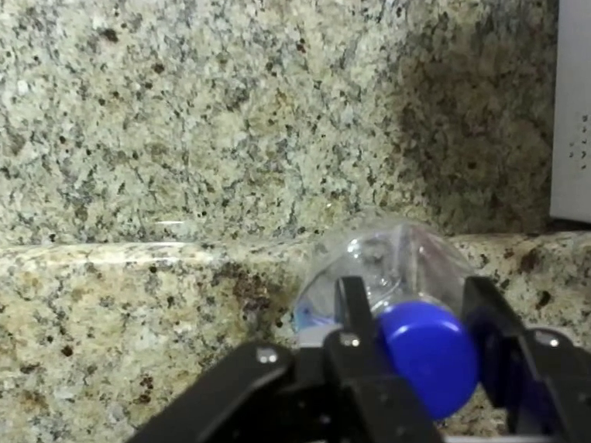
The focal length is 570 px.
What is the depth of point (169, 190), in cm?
42.8
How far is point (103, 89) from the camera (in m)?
0.418
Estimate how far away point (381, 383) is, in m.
0.104
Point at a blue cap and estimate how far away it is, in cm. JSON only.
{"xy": [427, 345], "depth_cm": 14.5}
